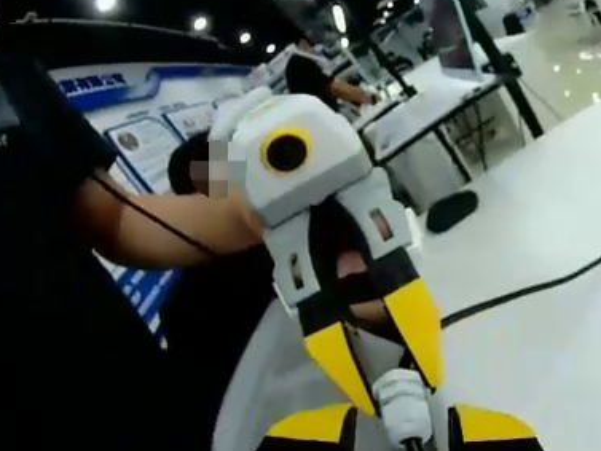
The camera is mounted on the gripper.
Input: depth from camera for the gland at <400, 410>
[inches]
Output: 4.3 in.
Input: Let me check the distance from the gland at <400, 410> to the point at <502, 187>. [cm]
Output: Around 48.9 cm.
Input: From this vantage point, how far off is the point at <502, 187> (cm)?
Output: Roughly 47.8 cm.
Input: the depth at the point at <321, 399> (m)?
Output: It's about 0.305 m away.
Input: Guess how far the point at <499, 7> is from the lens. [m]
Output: The camera is 3.840 m from the point at <499, 7>.
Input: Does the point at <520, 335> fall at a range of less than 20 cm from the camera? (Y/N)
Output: N.
